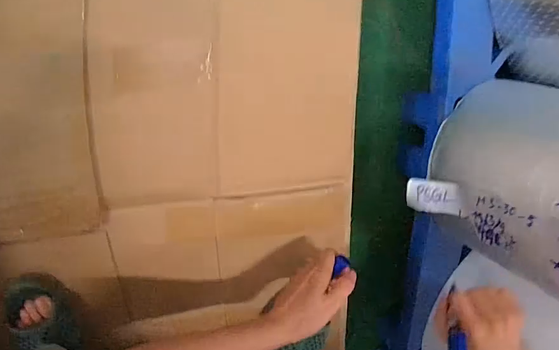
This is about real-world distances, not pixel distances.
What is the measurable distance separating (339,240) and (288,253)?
73mm

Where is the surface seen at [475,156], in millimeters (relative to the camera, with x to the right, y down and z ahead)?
(234, -22, 430)

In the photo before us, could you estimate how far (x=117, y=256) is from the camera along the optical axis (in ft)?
1.37

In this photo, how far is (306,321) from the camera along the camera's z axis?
0.38 m

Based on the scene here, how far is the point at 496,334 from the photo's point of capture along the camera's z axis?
32.5cm

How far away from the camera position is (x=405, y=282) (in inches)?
24.57

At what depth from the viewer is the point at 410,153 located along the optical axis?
0.57 metres

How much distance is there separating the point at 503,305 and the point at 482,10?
1.318 ft

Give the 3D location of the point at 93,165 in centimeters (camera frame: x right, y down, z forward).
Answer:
(-19.0, -0.9, 36.5)

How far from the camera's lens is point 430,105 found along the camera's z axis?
52.4cm

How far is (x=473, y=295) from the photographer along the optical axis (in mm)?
360

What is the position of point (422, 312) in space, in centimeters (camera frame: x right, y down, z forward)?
(23.2, 23.5, 60.2)

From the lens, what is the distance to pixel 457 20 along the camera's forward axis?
1.529ft

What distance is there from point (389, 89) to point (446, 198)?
8.47 inches

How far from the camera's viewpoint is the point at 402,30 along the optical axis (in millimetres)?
547
